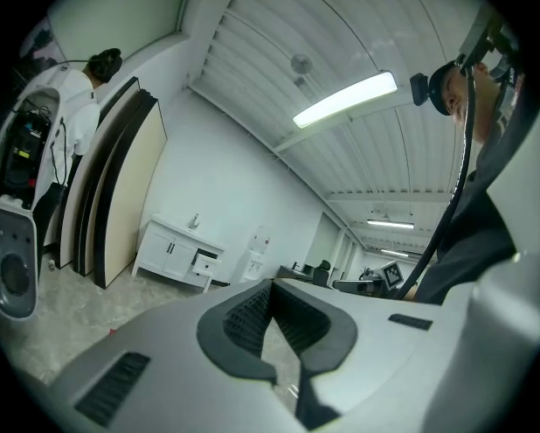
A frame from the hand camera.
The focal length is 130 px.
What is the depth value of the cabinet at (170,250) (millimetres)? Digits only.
1349

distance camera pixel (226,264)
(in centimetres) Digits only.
223

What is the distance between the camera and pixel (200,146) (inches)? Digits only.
73

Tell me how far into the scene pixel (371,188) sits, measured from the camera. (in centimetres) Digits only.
238

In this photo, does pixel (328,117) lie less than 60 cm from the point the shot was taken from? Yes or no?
no

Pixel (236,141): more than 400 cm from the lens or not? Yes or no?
no

